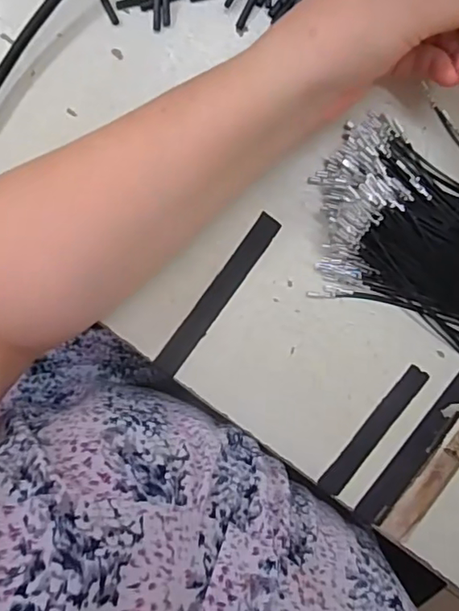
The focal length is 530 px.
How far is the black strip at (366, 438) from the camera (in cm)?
34.0
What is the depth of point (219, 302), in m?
0.331
